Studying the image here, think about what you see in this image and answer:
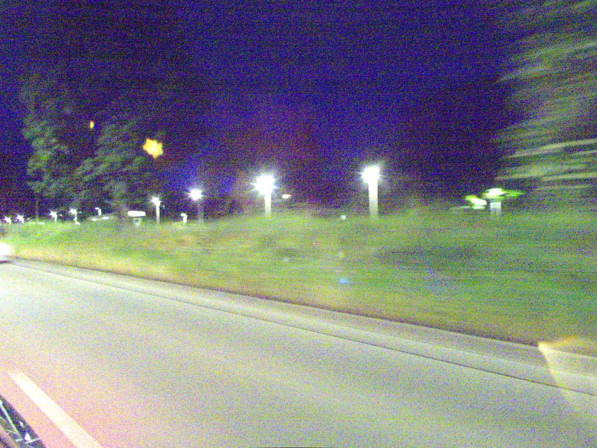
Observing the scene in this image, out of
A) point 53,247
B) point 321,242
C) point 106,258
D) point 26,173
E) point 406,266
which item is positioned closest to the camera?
point 406,266

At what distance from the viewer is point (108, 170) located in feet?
55.6

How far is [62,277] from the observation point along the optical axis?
471 inches

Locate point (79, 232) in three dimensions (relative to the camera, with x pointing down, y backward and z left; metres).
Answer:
(0.43, -19.31, 11.38)

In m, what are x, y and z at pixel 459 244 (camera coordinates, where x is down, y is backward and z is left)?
(0.34, -6.40, -2.78)

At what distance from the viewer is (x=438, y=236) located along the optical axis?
7.25 metres

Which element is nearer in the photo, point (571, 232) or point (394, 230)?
point (571, 232)

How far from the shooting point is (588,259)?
533 centimetres

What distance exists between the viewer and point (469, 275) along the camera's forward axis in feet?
19.4

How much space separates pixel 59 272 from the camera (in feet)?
42.8

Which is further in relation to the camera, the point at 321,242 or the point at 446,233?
the point at 321,242

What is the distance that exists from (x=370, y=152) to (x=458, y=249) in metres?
28.5

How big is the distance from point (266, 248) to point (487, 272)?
549cm

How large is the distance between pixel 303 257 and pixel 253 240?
7.07ft

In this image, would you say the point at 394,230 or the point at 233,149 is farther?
the point at 233,149

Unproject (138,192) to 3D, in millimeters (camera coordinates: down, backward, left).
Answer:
(-1293, -15814, 6810)

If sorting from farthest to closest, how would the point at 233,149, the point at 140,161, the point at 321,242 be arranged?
the point at 233,149 → the point at 140,161 → the point at 321,242

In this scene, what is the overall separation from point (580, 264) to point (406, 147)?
997 inches

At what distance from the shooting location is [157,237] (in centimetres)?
1483

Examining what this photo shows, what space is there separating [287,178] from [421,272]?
111 feet

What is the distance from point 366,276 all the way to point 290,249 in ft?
8.70

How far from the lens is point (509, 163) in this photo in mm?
23581

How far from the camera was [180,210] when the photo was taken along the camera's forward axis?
5379cm
